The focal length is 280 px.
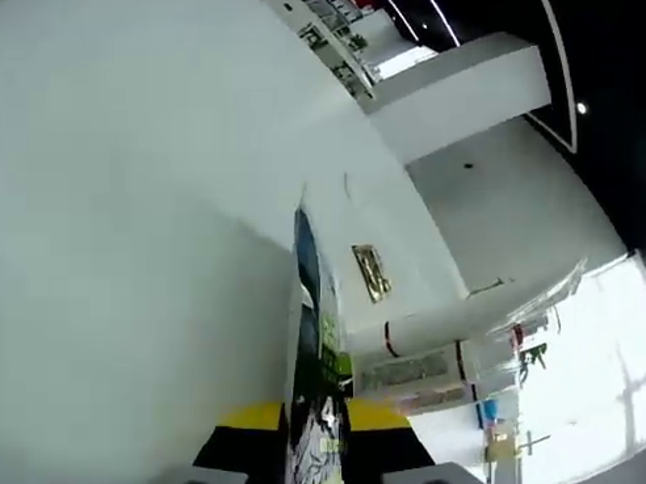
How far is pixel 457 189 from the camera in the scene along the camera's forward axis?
2889mm

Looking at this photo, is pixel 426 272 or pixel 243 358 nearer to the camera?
pixel 243 358

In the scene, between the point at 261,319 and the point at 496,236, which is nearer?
the point at 261,319

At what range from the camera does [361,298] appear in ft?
0.823

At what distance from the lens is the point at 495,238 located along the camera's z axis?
7.803 ft

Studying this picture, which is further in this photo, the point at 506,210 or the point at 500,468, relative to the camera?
the point at 506,210

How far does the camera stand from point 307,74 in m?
0.460

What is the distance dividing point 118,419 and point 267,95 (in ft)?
0.998

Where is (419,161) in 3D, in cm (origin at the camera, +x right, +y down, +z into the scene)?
(126.2, -107.0, 339.1)

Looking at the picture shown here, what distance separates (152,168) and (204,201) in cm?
3.5

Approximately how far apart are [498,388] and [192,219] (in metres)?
0.236

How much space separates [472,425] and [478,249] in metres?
2.269

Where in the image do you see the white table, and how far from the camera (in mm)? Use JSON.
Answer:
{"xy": [101, 242], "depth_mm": 84}

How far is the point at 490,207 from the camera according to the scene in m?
2.550

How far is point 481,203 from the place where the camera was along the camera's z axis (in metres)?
2.636

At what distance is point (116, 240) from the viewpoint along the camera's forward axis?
9.0 centimetres

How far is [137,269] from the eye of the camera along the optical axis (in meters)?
0.094

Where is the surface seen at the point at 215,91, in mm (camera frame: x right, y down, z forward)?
(-85, -127, 192)
